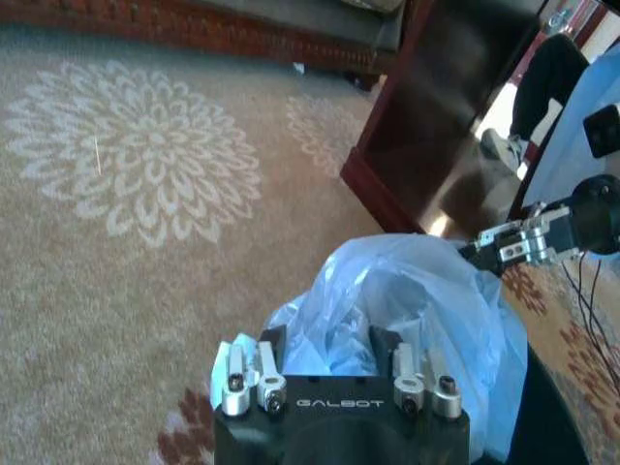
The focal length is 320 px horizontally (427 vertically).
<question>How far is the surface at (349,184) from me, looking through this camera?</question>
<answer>898 millimeters.</answer>
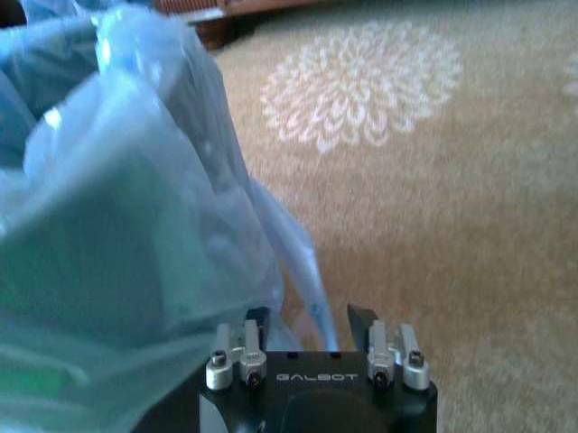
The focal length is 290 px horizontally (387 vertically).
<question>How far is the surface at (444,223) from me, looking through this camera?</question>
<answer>396 millimeters.</answer>
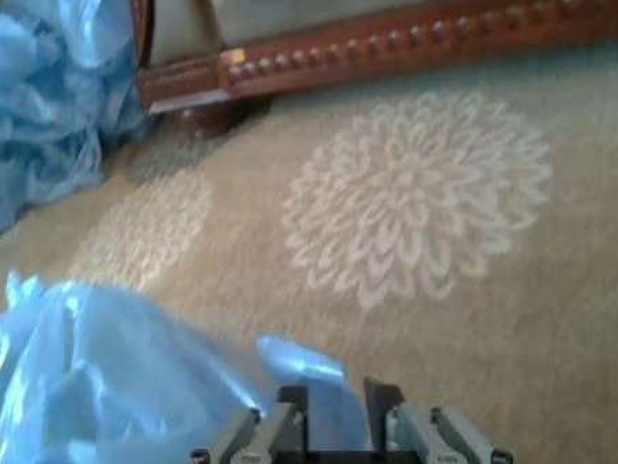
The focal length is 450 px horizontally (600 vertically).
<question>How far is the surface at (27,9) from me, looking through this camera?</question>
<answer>1341 millimeters.</answer>
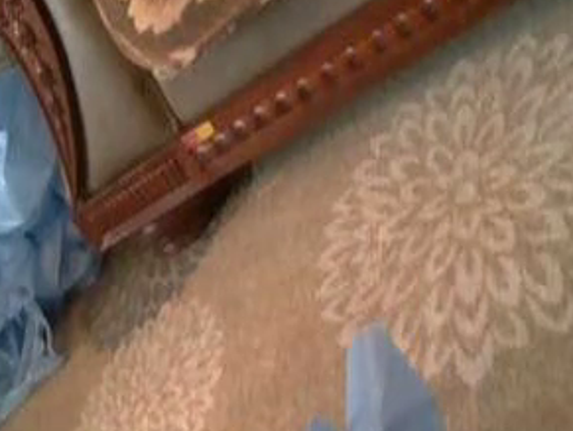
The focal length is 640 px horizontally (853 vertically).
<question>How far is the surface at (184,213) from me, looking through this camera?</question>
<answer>1183 millimeters.</answer>
